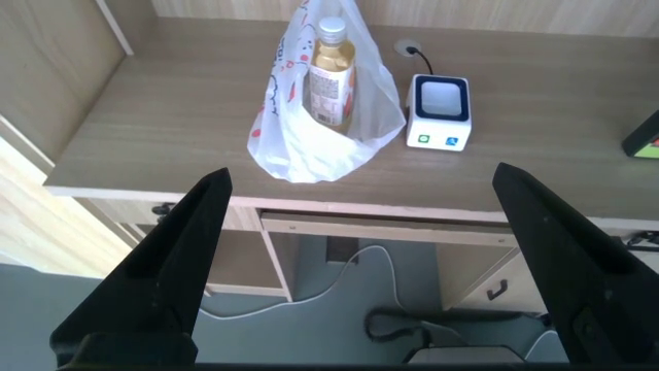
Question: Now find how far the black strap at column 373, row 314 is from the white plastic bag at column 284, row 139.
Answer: roughly 810 millimeters

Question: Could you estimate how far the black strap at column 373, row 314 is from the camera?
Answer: roughly 1109 millimeters

